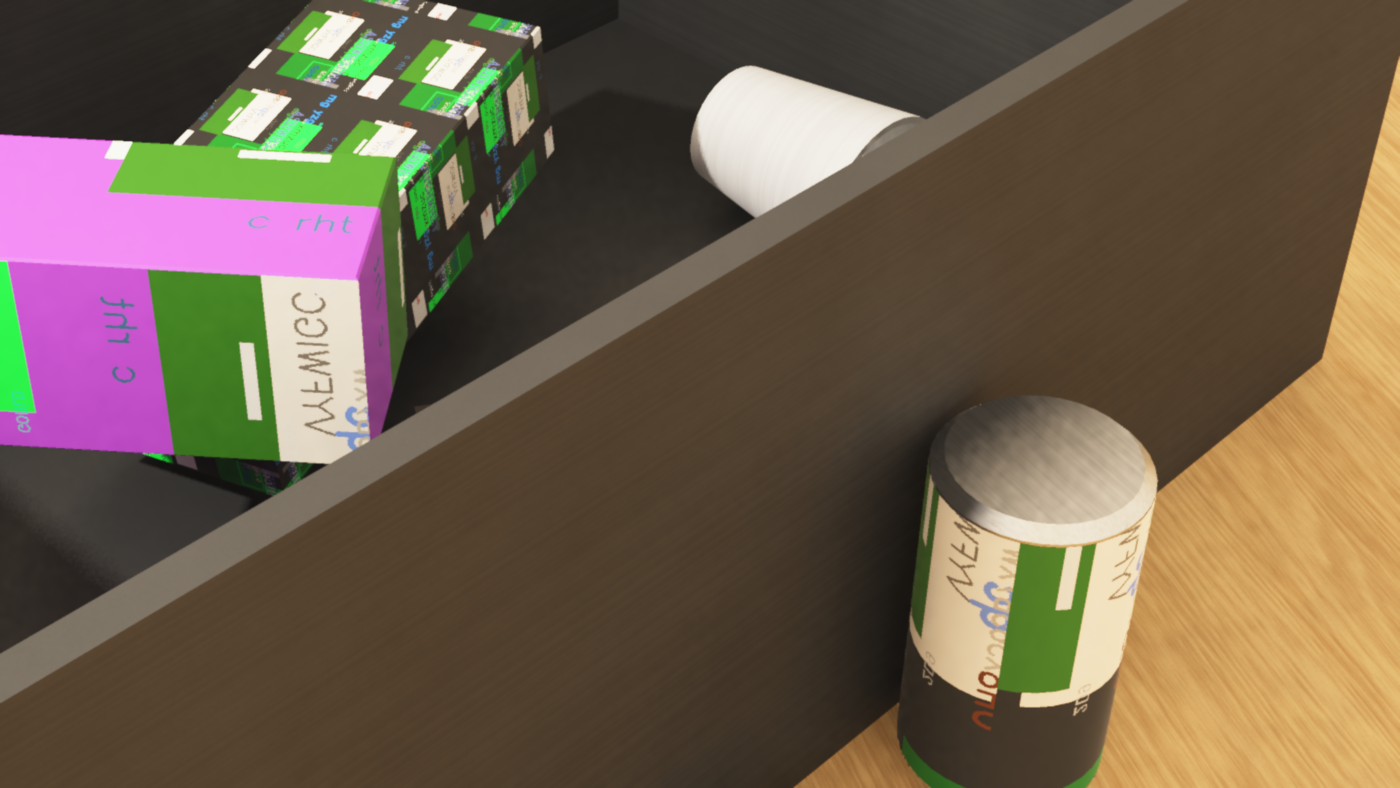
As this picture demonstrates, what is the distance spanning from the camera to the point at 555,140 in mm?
987

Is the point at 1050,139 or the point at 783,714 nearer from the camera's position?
the point at 1050,139

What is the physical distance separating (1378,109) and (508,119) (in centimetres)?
32.1

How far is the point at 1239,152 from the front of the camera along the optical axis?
2.387 ft

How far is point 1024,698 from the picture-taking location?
65.1 centimetres

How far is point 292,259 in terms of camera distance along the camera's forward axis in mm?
631

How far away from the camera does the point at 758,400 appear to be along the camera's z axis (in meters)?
0.572

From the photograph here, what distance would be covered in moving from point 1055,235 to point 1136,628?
0.553 ft

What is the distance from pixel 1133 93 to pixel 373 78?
0.977 feet

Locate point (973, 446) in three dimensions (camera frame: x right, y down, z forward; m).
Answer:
(0.080, 0.015, 0.639)

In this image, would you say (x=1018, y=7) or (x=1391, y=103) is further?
(x=1391, y=103)

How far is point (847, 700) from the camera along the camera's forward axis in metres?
0.696

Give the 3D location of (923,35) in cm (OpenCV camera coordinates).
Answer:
(9.5, -15.3, 93.8)

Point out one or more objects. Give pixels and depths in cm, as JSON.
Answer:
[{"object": "can", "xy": [1022, 594], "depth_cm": 62.5}]

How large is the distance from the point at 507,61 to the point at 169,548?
0.709 feet

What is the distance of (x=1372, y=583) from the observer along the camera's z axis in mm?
777

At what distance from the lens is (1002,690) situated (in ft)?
2.133

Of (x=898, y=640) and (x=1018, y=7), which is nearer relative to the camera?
(x=898, y=640)
